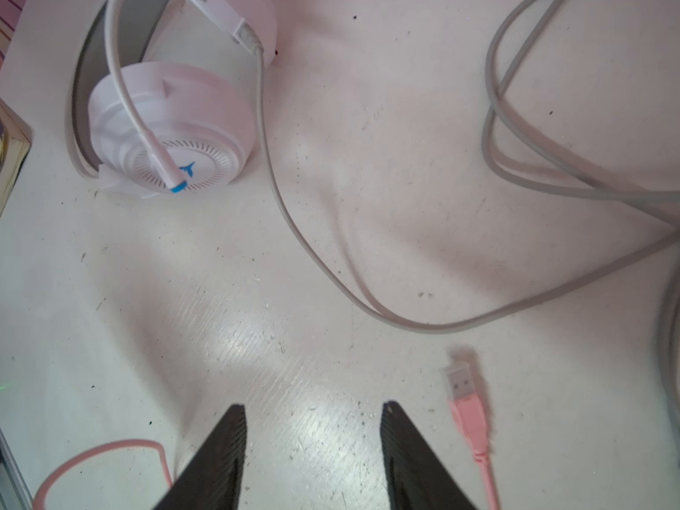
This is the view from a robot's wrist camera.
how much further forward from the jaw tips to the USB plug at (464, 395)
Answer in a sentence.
Only counting the approach direction, the USB plug at (464, 395) is forward of the fingertip plane by 46 mm.
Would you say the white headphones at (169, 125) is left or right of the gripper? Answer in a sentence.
Aligning the TCP with the white headphones at (169, 125) requires a shift to the left.
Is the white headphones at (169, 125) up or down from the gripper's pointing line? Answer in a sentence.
To aim directly at the white headphones at (169, 125), the end effector must shift, in its own frame, up.
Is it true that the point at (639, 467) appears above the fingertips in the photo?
No.
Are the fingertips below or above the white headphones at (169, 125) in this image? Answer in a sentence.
In the image, the fingertips are below the white headphones at (169, 125).
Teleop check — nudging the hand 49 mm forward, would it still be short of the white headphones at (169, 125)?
yes
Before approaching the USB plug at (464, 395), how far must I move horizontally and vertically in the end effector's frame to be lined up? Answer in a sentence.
In the gripper's own frame, pointing the fingers straight at the USB plug at (464, 395) calls for a shift of 82 mm right and 49 mm down.
